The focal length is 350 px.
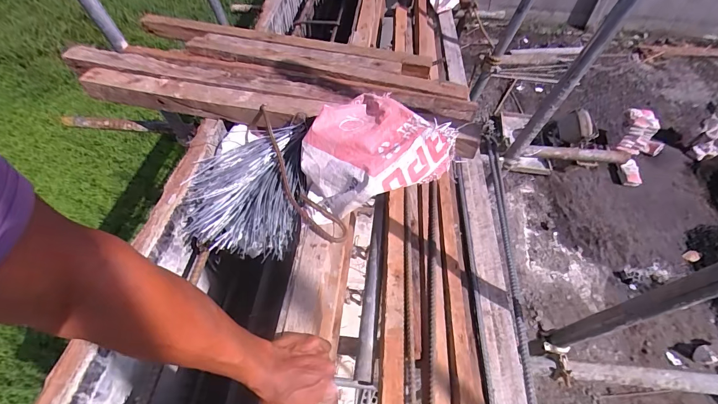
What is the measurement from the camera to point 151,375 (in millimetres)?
609

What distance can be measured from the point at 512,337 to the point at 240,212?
72.1 centimetres

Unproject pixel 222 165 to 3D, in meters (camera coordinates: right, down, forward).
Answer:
(-0.272, -0.072, 0.693)

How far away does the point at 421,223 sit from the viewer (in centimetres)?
102.4

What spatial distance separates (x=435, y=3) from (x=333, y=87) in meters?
1.248

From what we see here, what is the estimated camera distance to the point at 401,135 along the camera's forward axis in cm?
57.4

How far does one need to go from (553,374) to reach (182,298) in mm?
918

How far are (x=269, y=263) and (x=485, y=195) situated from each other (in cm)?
79.7

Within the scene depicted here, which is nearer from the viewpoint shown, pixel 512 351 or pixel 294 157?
pixel 294 157

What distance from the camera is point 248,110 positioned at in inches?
28.51

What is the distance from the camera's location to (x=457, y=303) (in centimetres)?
89.5

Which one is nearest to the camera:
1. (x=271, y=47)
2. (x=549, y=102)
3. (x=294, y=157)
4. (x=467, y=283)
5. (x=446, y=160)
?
(x=446, y=160)

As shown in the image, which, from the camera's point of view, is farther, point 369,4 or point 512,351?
point 369,4

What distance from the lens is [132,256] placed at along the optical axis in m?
0.276

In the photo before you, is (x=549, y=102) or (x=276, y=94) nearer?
(x=276, y=94)

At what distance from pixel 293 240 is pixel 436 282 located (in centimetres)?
46.4

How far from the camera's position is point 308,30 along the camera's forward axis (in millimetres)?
1145

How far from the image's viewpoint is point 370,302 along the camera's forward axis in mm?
905

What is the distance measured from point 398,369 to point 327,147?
52.9 centimetres

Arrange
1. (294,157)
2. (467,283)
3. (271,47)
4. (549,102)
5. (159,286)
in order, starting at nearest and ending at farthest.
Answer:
1. (159,286)
2. (294,157)
3. (271,47)
4. (467,283)
5. (549,102)

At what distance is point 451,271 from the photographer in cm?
95.1

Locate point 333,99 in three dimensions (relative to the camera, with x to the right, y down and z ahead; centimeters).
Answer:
(-5.3, -21.4, 73.2)

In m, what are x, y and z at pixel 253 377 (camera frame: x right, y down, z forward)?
(-0.120, 0.199, 0.395)
